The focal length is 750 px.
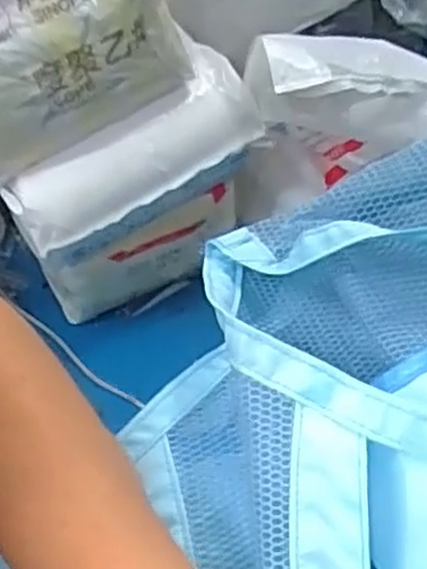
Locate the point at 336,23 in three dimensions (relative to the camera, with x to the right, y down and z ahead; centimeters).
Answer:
(19.2, -39.5, 119.9)

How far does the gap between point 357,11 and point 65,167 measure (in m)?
0.55

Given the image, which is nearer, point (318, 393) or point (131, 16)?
point (318, 393)

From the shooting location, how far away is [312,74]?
1.04 metres

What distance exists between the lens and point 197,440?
33.7 centimetres

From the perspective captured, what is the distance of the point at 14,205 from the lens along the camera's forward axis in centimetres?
98.8

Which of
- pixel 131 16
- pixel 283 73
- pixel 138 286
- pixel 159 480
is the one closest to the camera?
pixel 159 480

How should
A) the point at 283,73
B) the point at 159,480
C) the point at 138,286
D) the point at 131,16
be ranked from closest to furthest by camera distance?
1. the point at 159,480
2. the point at 131,16
3. the point at 283,73
4. the point at 138,286

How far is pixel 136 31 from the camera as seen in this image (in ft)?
2.94

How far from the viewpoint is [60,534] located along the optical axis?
0.870 feet

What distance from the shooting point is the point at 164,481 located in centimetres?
32.5

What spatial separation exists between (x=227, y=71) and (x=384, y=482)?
837 mm

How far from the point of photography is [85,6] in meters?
0.87

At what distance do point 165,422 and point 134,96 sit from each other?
2.310 ft

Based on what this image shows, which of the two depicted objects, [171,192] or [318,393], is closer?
[318,393]

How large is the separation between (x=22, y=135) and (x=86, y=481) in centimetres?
68.5

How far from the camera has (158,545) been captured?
268 mm

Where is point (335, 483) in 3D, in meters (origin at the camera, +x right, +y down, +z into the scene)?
(0.047, 0.077, 0.281)

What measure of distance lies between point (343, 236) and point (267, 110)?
2.417 feet

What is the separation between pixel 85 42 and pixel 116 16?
4.4 cm

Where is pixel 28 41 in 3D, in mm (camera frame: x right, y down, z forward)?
(-195, -255, 865)

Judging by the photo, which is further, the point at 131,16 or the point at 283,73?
the point at 283,73

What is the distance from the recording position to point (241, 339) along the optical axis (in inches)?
12.41
